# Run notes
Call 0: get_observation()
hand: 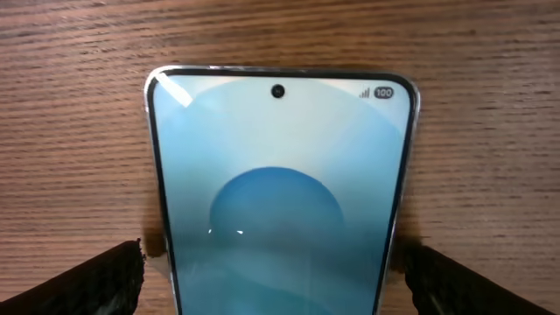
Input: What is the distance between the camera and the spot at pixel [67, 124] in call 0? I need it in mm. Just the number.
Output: 88
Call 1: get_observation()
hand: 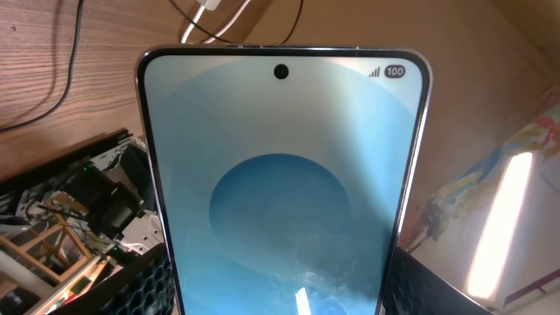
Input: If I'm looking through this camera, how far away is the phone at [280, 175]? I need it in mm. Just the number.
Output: 79
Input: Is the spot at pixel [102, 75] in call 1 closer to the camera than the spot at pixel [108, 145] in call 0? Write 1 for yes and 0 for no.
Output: 0
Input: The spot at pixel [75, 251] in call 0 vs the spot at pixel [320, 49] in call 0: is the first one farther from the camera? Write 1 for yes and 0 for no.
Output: 1
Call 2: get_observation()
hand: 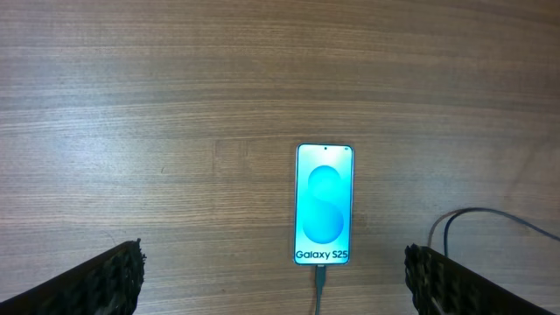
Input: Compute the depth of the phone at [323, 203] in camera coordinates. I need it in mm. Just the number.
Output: 345
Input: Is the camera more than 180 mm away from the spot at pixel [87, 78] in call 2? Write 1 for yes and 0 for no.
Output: 1
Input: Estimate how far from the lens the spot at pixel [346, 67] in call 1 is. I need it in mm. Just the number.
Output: 69
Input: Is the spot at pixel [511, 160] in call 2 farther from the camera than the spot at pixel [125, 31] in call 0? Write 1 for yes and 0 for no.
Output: 1
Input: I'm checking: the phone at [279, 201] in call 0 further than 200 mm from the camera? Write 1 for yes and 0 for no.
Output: 0
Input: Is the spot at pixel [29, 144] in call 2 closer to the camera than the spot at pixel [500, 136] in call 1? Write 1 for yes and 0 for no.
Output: 1
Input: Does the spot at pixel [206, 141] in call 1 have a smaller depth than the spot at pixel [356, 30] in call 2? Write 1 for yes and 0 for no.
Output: 1
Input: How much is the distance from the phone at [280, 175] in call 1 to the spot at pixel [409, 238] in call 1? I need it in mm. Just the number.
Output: 2870
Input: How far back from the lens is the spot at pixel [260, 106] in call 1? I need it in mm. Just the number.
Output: 72
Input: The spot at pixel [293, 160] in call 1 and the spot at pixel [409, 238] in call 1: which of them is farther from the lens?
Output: spot at pixel [409, 238] in call 1
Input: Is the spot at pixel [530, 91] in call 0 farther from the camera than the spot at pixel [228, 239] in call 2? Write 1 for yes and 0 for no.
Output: 0
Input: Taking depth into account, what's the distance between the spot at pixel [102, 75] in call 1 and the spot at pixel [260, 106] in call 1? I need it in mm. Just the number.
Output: 426
